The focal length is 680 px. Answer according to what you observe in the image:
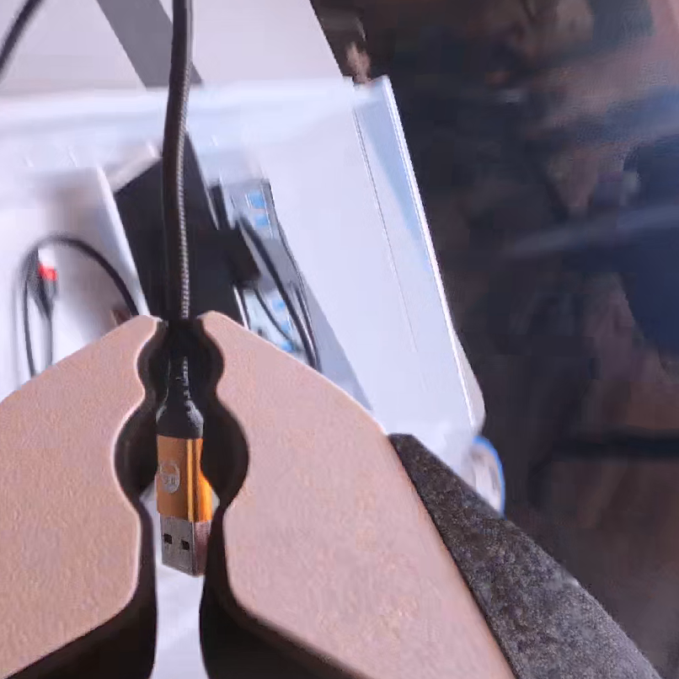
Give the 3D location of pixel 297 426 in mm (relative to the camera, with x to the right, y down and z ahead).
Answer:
(-7, 13, 98)

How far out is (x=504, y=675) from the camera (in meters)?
0.069

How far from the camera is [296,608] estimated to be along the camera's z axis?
0.071 meters

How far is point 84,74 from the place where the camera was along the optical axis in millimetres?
371

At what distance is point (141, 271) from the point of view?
374mm

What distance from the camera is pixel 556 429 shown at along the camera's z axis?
2544 mm

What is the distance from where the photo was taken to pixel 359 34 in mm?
1894

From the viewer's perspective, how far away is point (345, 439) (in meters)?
0.097

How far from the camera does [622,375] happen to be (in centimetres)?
299.6

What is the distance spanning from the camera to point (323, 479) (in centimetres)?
8.9
